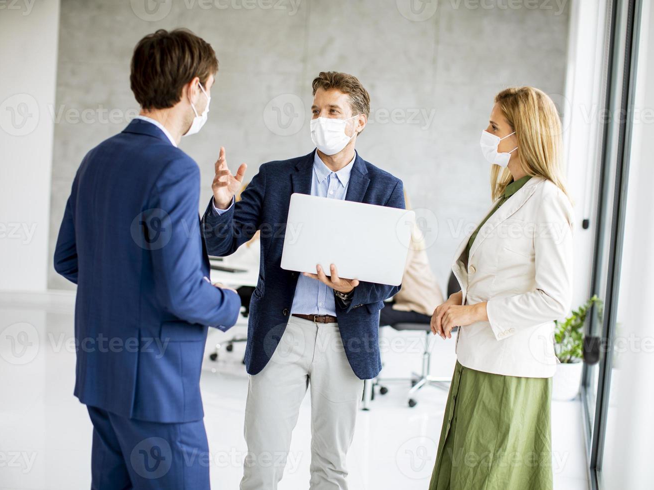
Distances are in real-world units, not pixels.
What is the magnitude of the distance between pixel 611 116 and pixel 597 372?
180 centimetres

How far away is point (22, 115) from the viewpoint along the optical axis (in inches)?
262

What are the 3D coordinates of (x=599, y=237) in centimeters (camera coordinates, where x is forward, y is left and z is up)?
(456, -199, 5)

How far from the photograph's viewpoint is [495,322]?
188 centimetres

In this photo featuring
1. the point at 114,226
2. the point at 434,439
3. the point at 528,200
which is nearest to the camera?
the point at 114,226

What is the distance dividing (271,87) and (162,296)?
5.41 metres

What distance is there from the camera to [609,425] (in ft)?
9.47

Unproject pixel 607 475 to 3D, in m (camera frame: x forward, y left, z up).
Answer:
(2.81, -1.27, -1.04)

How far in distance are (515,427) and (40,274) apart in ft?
19.3

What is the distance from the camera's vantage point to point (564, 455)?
3473mm

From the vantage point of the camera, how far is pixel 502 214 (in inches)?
77.1

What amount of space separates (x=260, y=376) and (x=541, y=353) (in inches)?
36.2

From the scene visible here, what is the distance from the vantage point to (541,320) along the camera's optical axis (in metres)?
1.84

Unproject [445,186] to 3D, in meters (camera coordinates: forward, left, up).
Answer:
(6.66, -1.27, 0.63)

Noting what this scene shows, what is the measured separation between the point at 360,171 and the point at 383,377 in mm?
2847

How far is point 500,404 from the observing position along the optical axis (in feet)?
6.32

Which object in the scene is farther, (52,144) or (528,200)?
(52,144)

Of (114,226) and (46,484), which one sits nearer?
(114,226)

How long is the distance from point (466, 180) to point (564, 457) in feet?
12.2

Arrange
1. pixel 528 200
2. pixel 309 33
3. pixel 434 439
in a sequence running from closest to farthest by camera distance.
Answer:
1. pixel 528 200
2. pixel 434 439
3. pixel 309 33

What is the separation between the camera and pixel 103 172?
1470mm

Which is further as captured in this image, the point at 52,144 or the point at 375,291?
the point at 52,144

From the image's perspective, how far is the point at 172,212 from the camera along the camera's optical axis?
143cm
